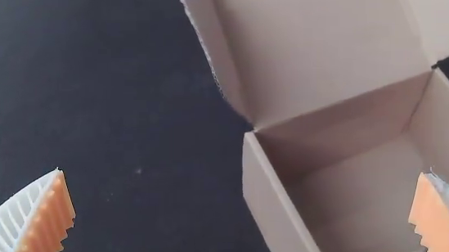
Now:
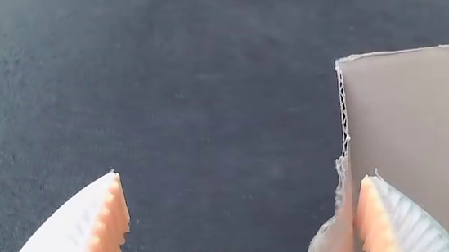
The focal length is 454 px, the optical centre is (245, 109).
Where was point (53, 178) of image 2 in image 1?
[49, 124]
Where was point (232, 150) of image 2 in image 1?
[173, 75]
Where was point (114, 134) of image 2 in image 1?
[87, 84]
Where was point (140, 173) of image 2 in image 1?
[109, 105]
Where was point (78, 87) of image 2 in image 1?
[56, 61]
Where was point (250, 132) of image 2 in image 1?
[185, 60]
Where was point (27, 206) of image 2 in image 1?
[34, 148]
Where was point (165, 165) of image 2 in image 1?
[126, 96]
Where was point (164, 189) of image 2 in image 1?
[128, 111]
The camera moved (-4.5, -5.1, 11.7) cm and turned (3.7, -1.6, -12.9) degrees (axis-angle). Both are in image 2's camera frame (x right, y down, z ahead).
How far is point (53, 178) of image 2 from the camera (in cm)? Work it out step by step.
Match in image 1: (49, 124)
Lens distortion: too large to triangulate
Estimated depth ≈ 29.8 cm
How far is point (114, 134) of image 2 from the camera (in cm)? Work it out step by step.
Match in image 1: (87, 84)
Lens distortion: too large to triangulate
Estimated depth ≈ 33.6 cm
